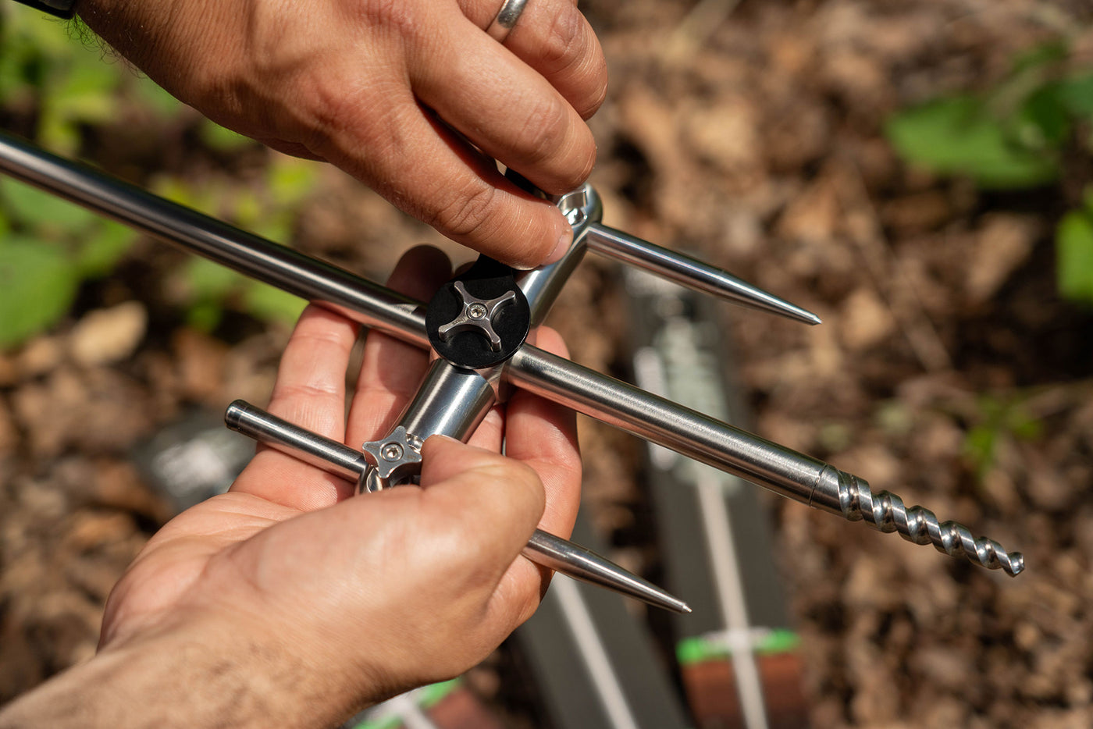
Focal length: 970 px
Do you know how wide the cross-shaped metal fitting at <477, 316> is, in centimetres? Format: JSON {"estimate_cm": 2.2}
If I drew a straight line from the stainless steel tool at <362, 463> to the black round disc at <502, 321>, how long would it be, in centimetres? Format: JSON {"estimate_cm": 5.2}
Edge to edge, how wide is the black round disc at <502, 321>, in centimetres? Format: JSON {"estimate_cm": 2.7}
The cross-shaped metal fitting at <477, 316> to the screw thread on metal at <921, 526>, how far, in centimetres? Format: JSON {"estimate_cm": 12.6}
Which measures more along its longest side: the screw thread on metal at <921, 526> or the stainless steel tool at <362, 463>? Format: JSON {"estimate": "stainless steel tool"}
